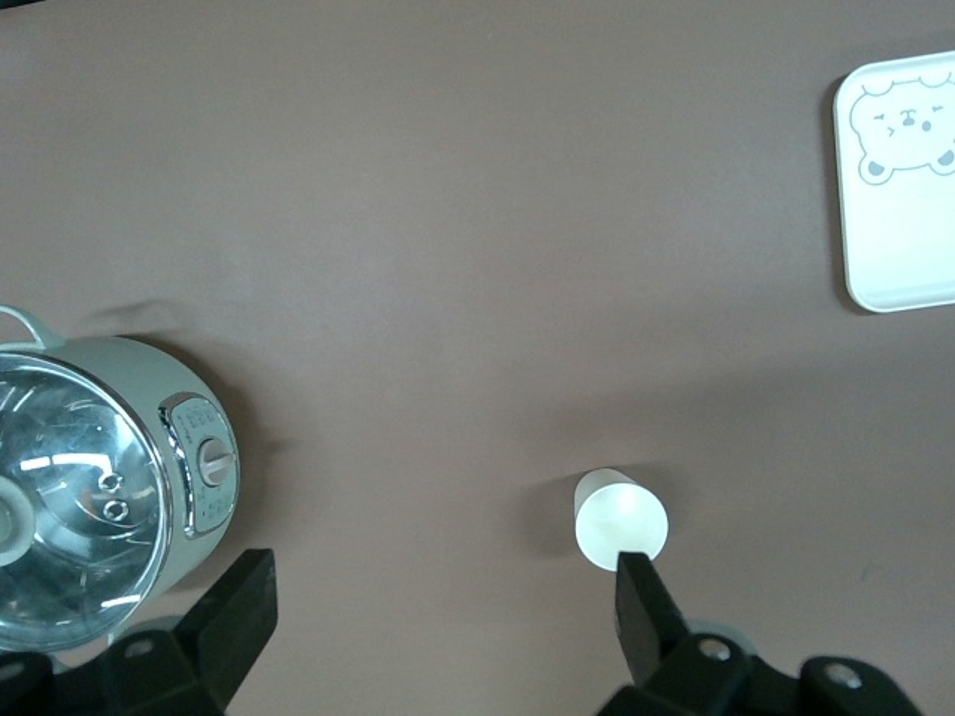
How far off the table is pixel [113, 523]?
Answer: 83 mm
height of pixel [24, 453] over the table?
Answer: 104 mm
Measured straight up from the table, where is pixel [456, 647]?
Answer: 0 mm
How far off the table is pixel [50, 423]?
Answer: 98 mm
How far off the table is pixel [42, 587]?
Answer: 99 mm
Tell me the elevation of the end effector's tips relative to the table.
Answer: 397 mm
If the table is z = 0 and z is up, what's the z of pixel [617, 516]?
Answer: 81 mm
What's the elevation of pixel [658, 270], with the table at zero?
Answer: 0 mm
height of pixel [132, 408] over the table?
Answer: 126 mm
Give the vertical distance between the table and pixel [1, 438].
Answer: 111 mm
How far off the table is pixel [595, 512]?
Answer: 82 mm
